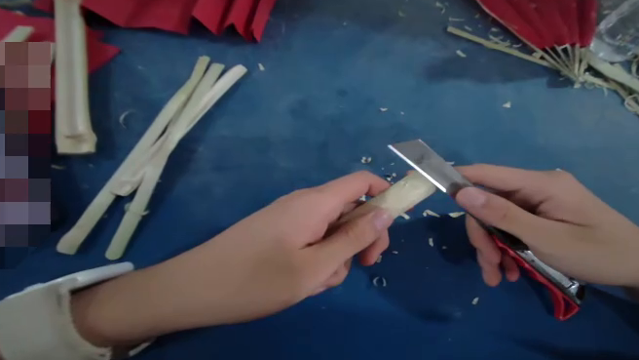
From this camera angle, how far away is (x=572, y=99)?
0.295 meters

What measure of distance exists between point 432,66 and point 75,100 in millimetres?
308

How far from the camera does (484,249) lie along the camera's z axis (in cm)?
18.1

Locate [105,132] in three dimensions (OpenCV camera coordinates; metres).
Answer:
(-0.156, -0.044, 0.264)

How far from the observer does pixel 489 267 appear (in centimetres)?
18.2

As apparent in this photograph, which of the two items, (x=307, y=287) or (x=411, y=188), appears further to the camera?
(x=411, y=188)

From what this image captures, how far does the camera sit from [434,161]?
7.02 inches

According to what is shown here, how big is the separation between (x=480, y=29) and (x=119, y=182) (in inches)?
16.04

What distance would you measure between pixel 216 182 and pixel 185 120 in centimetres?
7.2

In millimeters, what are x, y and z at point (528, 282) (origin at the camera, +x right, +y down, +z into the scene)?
(164, 107, 205)

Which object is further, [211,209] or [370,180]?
[211,209]

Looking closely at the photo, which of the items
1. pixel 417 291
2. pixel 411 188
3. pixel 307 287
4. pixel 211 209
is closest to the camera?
pixel 307 287

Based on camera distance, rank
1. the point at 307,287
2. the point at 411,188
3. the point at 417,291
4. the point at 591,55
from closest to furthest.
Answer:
the point at 307,287 → the point at 411,188 → the point at 417,291 → the point at 591,55

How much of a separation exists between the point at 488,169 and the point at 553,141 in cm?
16.7

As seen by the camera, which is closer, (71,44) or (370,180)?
(370,180)

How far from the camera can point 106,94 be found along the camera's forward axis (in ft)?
0.927

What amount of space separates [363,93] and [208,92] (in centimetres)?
13.1

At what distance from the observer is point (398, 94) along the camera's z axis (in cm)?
28.8

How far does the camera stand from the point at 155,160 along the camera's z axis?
0.816 feet

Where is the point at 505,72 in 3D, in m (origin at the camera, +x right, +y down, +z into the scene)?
(0.201, -0.152, 0.310)

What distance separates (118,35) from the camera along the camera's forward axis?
31.1 cm

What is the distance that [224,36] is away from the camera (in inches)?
12.32

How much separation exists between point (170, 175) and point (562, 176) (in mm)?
264
